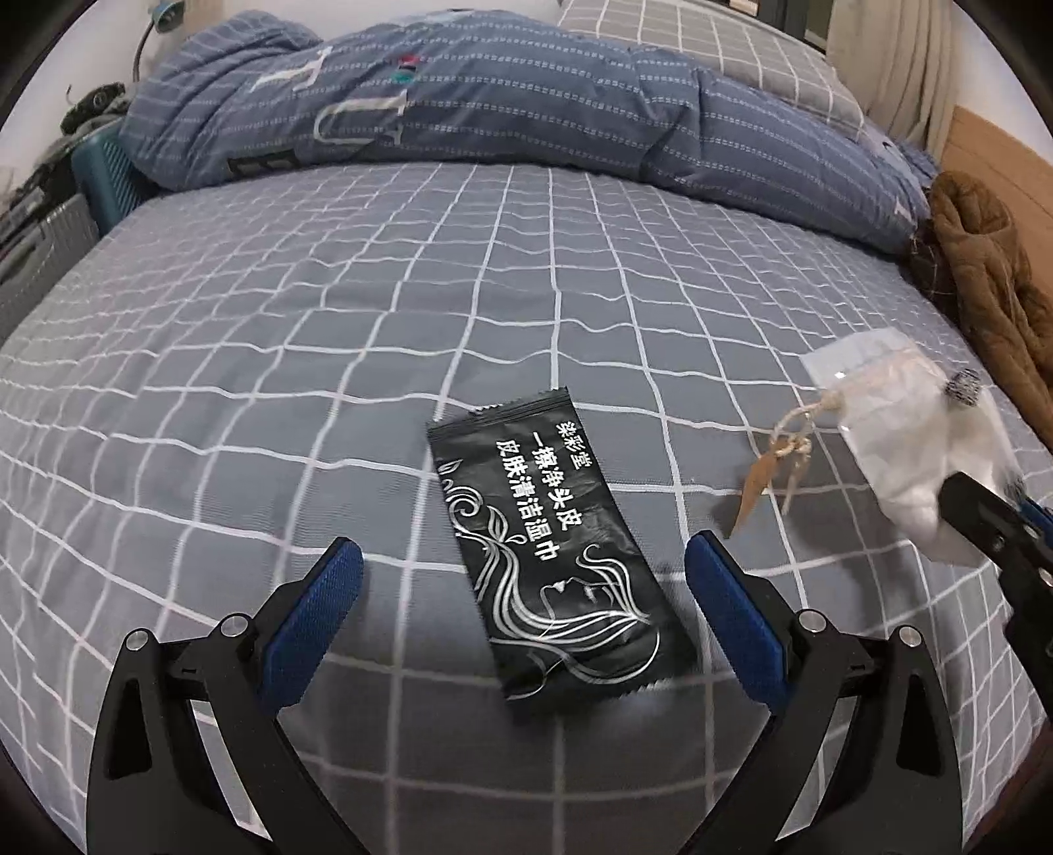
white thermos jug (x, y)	Not in the image
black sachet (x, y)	<553, 560>
